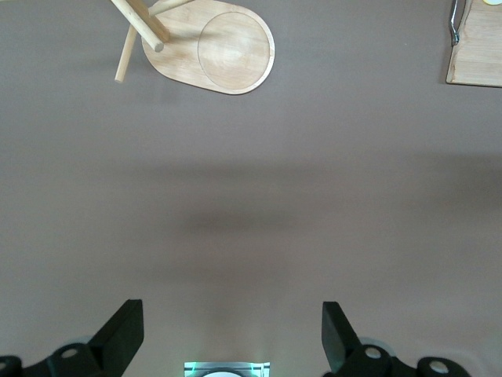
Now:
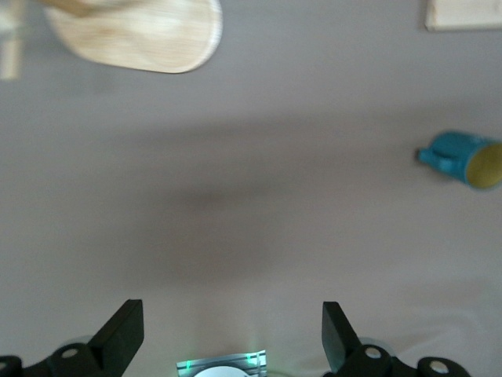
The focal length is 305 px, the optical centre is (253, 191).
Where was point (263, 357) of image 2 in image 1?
[267, 370]
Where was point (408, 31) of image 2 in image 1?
[431, 83]
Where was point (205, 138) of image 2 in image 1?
[247, 152]
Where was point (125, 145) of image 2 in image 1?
[178, 149]
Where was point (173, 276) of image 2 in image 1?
[197, 274]
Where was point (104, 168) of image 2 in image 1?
[157, 166]
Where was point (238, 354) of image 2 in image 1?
[243, 363]
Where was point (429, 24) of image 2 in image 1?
[449, 81]
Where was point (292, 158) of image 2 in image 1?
[319, 179]
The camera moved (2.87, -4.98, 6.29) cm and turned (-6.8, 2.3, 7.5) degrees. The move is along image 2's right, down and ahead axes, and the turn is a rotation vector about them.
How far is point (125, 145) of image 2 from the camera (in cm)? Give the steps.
Match in image 1: (178, 149)
Lens distortion: small
With the camera's turn undone = (178, 149) rotated by (6.8, -2.3, -7.5) degrees = (156, 122)
Disparity in x = 156 - 125 = 31 px
Pixels from centre = 156 - 253 = -97 px
Depth = (focal length * move right - pixels from centre * move ahead) / disparity = (305 * 2.87 - (-97) * 6.29) / 31 = (875.35 - (-610.13)) / 31 = 1485.48 / 31 = 47.9 cm
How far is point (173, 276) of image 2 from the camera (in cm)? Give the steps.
Match in image 1: (197, 274)
Lens distortion: small
With the camera's turn undone = (197, 274) rotated by (6.8, -2.3, -7.5) degrees = (195, 244)
Disparity in y = 244 - 276 = -32 px
Pixels from centre = 244 - 191 = 53 px
Depth = (focal length * move down - pixels from centre * move ahead) / disparity = (305 * (-4.98) - 53 * 6.29) / (-32) = (-1518.9 - 333.37) / (-32) = -1852.27 / (-32) = 57.9 cm
